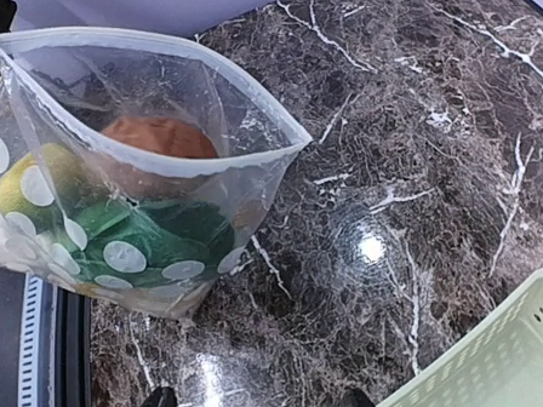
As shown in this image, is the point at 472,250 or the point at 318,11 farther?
the point at 318,11

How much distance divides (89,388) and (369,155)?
0.405m

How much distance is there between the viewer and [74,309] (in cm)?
46.5

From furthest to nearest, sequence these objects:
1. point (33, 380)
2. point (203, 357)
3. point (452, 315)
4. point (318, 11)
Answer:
point (318, 11) > point (33, 380) > point (203, 357) > point (452, 315)

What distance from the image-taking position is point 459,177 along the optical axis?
39.5 centimetres

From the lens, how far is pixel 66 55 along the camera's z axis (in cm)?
21.1

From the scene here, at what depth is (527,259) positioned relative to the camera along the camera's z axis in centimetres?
32.8

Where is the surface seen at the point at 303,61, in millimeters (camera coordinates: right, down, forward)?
(47, -203, 568)

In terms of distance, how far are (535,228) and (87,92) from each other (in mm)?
389

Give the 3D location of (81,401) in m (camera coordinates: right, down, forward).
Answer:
(-0.209, 0.222, 0.393)

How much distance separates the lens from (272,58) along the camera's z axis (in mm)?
595

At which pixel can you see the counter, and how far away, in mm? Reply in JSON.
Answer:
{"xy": [401, 148], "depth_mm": 436}

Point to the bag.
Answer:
[244,166]

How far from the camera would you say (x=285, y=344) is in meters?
0.365

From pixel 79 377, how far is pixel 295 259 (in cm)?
28.0

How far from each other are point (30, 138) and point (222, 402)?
28.2 cm

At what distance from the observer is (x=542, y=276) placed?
243 millimetres

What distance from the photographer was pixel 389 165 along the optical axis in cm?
43.0

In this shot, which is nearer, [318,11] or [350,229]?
[350,229]
